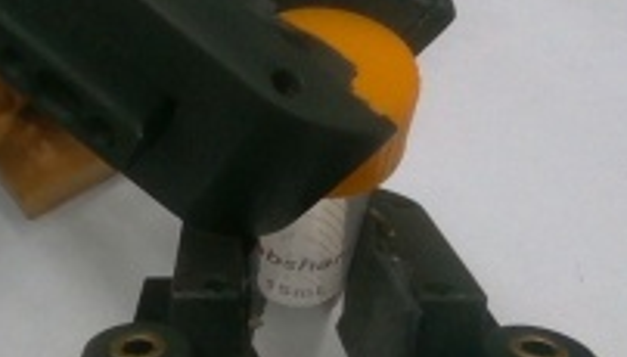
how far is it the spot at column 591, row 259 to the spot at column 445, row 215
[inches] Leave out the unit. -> 2.2
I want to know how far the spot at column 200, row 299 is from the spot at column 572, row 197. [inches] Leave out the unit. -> 9.7
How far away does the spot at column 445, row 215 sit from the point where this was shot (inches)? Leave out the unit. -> 10.9
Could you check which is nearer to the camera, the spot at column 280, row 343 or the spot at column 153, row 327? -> spot at column 153, row 327
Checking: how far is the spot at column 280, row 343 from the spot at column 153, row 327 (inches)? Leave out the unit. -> 1.7
